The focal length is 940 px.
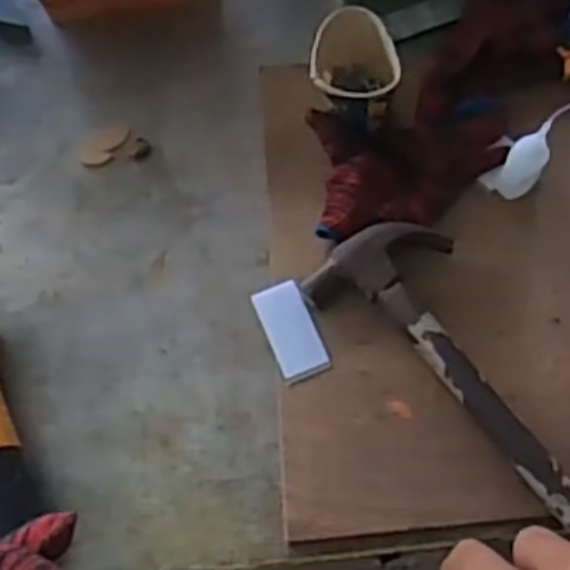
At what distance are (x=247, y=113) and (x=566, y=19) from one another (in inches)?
11.69

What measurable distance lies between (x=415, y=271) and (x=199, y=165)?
0.725 feet

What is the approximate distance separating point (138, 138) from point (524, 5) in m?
0.36

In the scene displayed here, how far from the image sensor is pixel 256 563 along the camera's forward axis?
71.6 centimetres

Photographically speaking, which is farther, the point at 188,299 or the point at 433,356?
the point at 188,299

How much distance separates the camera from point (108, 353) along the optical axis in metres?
0.79

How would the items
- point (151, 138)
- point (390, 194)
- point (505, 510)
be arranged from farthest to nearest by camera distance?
point (151, 138), point (390, 194), point (505, 510)

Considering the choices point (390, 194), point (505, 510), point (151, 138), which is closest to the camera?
point (505, 510)

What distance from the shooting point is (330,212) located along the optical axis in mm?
773

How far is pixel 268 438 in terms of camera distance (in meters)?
0.75

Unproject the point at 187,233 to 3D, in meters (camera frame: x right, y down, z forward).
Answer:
(-0.082, -0.044, 0.822)

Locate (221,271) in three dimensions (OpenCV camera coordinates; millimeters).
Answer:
(-52, -11, 803)

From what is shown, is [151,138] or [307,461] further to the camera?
[151,138]

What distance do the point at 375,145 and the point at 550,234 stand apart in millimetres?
166

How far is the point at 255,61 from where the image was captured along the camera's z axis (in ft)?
2.90

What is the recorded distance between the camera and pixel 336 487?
0.72m

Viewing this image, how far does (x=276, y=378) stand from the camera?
0.76 m

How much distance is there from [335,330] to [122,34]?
359 mm

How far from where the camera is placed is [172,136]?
2.815 ft

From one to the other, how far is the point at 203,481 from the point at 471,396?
22.2 cm

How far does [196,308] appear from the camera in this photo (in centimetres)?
79.3

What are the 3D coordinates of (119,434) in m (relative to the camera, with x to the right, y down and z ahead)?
(-0.130, 0.120, 0.765)

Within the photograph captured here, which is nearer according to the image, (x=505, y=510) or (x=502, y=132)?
(x=505, y=510)
